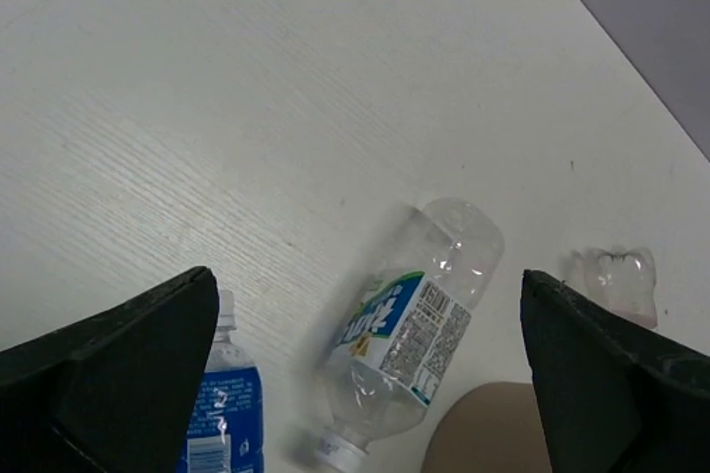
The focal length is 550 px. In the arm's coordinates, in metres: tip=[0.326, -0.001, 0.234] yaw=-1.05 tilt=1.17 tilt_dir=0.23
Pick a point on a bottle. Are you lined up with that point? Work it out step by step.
Bottle: pixel (392, 354)
Spot straight below the gripper: (172, 305)
Error right in the image: about 0.116 m
Error up in the image: about -0.029 m
Image right, in the arm's axes = (cos(yaw), sin(yaw)) = (cos(-1.05), sin(-1.05)) = (0.498, -0.867)
Image up, in the arm's axes = (-sin(yaw), cos(yaw)) = (0.867, 0.498)
Move = error right * image right + error up * image up = 0.116 * (0.498, -0.867) + (-0.029) * (0.867, 0.498) = (0.033, -0.115) m
New position = tip + move = (0.326, -0.001) + (0.033, -0.115) = (0.359, -0.116) m
Distance to move = sqrt(0.033^2 + (-0.115)^2) = 0.120 m
Lined up (within 0.02 m)? 0.120 >= 0.02, so no
